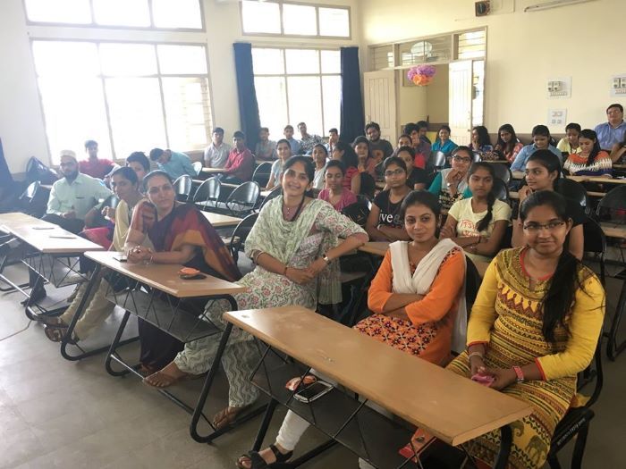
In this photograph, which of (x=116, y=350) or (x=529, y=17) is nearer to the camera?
(x=116, y=350)

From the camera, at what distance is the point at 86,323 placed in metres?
3.38

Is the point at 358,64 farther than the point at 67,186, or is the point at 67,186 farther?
the point at 358,64

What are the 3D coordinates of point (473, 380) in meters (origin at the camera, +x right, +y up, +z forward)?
(0.51, -0.46, 1.67)

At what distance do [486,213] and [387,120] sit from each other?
7702mm

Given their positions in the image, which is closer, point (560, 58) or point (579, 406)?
point (579, 406)

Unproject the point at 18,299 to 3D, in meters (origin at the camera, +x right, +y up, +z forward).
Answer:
(-2.52, -0.56, 4.50)

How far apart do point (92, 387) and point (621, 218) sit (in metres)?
3.72

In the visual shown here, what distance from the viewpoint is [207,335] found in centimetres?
249

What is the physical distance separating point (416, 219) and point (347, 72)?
29.0 ft

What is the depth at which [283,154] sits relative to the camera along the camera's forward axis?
20.3ft

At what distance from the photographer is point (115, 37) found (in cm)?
783

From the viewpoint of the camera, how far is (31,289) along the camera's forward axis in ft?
14.8

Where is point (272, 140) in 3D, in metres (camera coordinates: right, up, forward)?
(-0.73, 1.69, 9.45)

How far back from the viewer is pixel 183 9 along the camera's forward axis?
842 cm

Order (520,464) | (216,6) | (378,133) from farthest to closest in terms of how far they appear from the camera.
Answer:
(216,6), (378,133), (520,464)

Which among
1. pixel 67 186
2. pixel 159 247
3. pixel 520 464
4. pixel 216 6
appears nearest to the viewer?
pixel 520 464

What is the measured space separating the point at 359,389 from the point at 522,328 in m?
0.69

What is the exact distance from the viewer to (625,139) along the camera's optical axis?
675cm

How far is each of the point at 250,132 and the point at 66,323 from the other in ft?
20.4

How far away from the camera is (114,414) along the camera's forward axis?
2.64m

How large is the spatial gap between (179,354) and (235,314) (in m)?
0.94

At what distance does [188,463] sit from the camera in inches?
88.0
